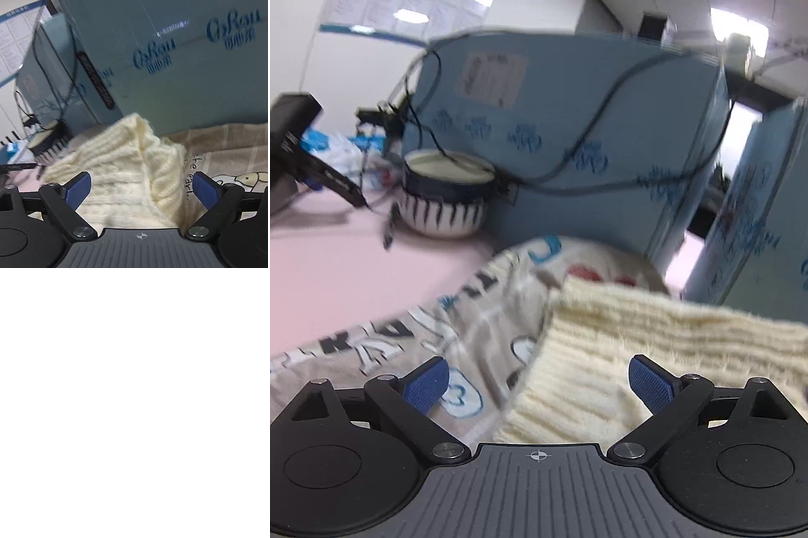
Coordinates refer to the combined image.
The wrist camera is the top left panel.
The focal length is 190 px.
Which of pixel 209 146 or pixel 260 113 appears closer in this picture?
pixel 260 113

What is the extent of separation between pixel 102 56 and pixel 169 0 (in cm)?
10.4

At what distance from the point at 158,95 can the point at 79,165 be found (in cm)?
12.6

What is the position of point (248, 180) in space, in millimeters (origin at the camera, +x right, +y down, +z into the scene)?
(102, 43, 151)

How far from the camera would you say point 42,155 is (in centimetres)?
45.2

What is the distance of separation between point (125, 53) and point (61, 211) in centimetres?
17.9

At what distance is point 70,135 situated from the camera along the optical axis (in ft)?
1.58

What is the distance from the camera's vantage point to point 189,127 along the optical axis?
22.1 centimetres

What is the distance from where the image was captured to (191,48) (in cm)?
16.5

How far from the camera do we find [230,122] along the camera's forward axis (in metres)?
0.19

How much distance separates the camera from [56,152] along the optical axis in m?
0.46

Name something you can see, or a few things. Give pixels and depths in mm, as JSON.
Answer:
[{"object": "sweater", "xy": [125, 152], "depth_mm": 170}, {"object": "sheet", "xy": [265, 163], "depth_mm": 157}]

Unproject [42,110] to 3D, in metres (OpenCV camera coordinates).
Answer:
(-0.273, -0.069, 0.540)

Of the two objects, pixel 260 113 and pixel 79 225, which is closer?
pixel 79 225

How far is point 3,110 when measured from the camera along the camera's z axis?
5.425ft

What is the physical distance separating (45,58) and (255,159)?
35.5 cm

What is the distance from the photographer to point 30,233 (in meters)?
0.05

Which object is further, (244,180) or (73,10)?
(73,10)
